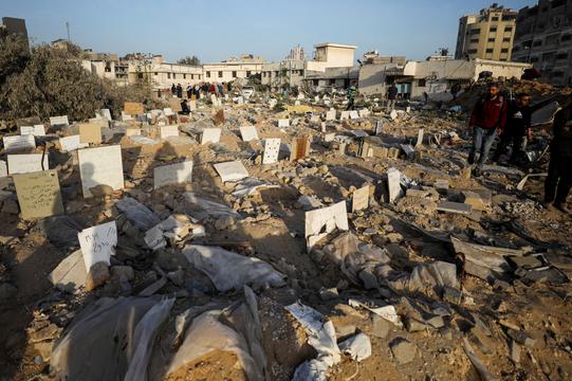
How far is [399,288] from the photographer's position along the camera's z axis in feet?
10.8

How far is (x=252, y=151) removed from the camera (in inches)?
346

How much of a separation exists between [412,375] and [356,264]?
4.43ft

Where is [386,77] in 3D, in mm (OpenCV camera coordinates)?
(8773, -10031, 28827)

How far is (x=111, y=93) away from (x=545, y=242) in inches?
739

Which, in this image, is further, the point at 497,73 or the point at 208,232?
the point at 497,73

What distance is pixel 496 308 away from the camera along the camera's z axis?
3150mm

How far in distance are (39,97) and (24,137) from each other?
5.82 metres

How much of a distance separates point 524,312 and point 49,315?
4103mm

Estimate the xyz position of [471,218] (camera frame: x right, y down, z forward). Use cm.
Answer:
(270, 39, 504)

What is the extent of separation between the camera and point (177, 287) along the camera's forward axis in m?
3.12

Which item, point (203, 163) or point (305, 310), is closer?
point (305, 310)

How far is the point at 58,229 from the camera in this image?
4175 mm

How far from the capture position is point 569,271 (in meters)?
3.79

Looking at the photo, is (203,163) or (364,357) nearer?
(364,357)

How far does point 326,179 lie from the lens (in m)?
6.64

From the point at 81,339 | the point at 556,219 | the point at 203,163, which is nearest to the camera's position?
the point at 81,339

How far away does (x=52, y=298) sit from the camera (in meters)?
2.81

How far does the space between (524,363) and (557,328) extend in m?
0.64

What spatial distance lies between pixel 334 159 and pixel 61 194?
5843mm

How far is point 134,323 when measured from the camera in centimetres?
226

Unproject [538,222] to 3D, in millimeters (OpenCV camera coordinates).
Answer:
(3582, 439, 4983)

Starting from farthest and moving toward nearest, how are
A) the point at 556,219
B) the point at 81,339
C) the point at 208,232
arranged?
the point at 556,219
the point at 208,232
the point at 81,339
